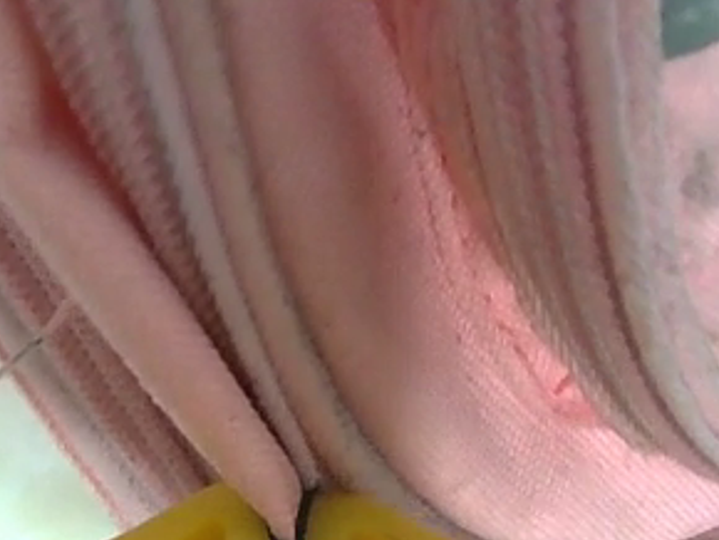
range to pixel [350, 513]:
0.087 meters
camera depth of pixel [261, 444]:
0.088 meters
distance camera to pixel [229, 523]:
0.084 meters
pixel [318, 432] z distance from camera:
0.095 meters
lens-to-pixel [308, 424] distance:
0.094 meters
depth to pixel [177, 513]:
0.085 meters
